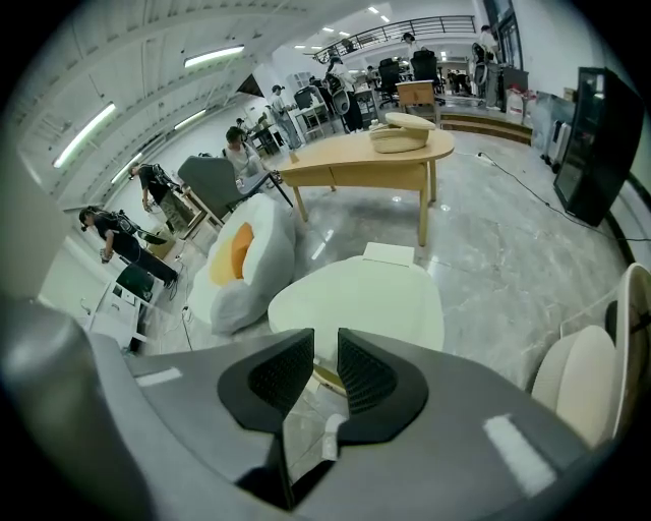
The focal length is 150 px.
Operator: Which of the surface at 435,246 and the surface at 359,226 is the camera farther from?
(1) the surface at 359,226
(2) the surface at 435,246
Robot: 1
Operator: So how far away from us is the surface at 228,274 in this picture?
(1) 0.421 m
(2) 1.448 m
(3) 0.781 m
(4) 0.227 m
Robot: 3
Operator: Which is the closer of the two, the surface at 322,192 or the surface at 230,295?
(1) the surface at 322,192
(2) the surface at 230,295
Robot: 2
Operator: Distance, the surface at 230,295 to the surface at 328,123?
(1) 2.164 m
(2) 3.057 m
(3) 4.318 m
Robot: 3
